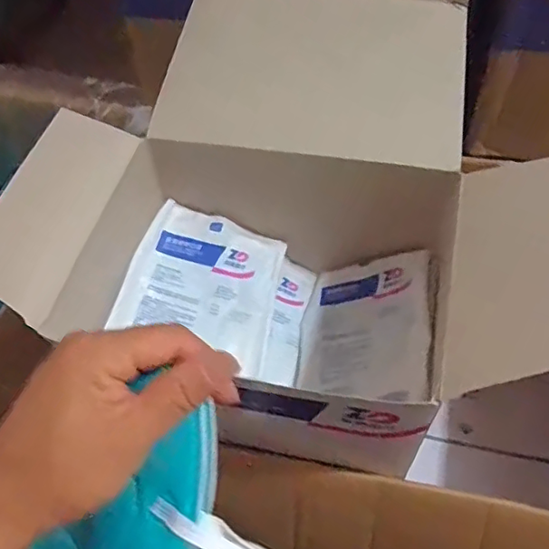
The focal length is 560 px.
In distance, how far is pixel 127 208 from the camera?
1.534ft

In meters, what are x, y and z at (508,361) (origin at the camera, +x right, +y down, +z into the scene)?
(0.134, 0.049, 0.329)

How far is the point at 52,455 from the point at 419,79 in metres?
0.443

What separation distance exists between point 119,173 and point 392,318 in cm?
26.5

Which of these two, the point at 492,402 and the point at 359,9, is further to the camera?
the point at 492,402

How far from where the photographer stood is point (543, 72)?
60.7cm

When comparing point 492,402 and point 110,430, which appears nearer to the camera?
point 110,430

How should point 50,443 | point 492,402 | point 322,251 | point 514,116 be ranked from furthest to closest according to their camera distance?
point 492,402, point 514,116, point 322,251, point 50,443

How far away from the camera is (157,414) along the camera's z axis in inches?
9.06

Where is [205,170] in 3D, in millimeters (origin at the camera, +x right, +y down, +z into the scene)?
(-60, -90, 484)

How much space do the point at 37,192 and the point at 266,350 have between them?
232mm

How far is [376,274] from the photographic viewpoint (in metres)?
0.537

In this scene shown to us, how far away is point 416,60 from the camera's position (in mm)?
513

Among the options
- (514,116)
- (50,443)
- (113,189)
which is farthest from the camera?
(514,116)

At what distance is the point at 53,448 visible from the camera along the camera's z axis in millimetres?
214

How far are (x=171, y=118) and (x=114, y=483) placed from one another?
1.123 feet

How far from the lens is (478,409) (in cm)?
85.5

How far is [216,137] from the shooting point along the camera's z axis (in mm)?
501

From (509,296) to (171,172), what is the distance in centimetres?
29.4

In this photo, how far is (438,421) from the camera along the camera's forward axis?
859mm

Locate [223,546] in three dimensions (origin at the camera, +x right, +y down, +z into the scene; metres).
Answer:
(-0.021, 0.110, 0.233)

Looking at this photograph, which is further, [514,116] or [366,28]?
[514,116]

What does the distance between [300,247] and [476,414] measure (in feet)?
1.516
